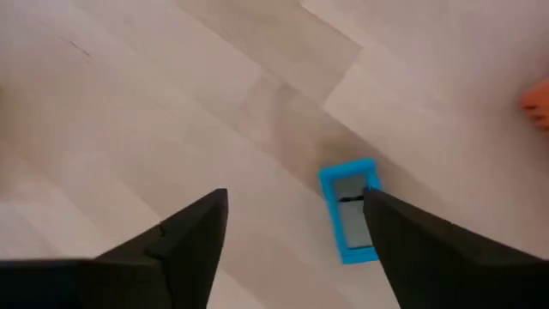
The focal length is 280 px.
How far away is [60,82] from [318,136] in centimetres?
21.6

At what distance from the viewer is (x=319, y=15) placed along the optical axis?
179 mm

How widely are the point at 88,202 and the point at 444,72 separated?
279 millimetres

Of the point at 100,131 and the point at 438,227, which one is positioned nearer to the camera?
the point at 438,227

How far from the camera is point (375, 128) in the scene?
0.579 ft

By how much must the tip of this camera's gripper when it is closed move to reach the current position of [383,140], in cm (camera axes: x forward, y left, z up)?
(6.7, -5.9, 2.6)

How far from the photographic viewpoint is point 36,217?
0.799 ft

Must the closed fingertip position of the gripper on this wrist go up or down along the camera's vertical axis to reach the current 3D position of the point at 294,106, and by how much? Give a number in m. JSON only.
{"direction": "up", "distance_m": 0.049}

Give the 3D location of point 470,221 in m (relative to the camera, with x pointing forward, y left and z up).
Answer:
(0.168, -0.119, -0.042)

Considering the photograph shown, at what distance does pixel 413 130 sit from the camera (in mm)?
172

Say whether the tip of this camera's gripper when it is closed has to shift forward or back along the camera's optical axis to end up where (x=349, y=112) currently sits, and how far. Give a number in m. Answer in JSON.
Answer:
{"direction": "forward", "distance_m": 0.070}

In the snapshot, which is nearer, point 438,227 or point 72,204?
point 438,227

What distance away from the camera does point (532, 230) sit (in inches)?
6.33

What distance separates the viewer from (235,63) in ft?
0.637

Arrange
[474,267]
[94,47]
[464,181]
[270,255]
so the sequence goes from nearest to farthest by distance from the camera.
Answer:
[474,267] → [464,181] → [270,255] → [94,47]

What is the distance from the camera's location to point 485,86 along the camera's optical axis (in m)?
0.161

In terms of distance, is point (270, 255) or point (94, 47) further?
point (94, 47)

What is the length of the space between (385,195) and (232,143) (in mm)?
124

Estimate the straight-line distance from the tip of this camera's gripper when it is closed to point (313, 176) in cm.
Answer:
8.0

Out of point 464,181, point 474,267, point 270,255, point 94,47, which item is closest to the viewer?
point 474,267

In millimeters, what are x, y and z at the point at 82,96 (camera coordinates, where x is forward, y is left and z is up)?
(224, 155, 45)

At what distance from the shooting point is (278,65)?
0.188 m

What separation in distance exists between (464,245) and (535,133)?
0.145 m

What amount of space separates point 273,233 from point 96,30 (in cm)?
20.8

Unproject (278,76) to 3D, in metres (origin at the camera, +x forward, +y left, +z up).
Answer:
(0.188, -0.003, 0.051)

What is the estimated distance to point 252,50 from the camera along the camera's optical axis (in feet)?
0.626

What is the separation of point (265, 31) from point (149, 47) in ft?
0.295
